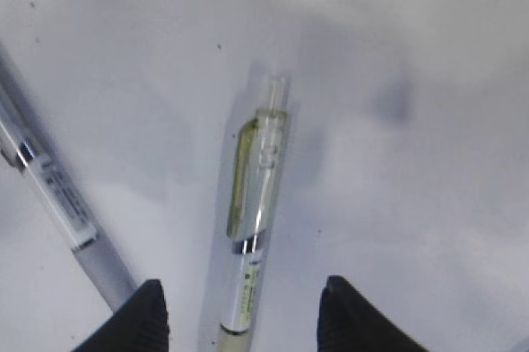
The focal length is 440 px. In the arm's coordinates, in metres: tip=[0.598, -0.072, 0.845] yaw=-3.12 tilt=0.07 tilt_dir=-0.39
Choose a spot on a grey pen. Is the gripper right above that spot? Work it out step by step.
Grey pen: pixel (55, 198)
Going straight down, the gripper lands at: (244, 222)
Gap right in the picture ≈ -0.070 m
Gap up in the picture ≈ 0.007 m
Picture right, in the arm's axes = (cos(yaw), sin(yaw)) = (cos(-3.12), sin(-3.12)) = (-1.000, -0.022)
Picture up, in the arm's axes = (-sin(yaw), cos(yaw)) = (0.022, -1.000)
Move = gap right * picture right + gap up * picture up = -0.070 * (-1.000, -0.022) + 0.007 * (0.022, -1.000) = (0.070, -0.005) m
New position = tip + move = (0.598, -0.072) + (0.070, -0.005) = (0.668, -0.077) m
Length of the move = sqrt(0.070^2 + (-0.005)^2) = 0.070 m
Lined up (within 0.02 m)? 0.070 >= 0.02, so no
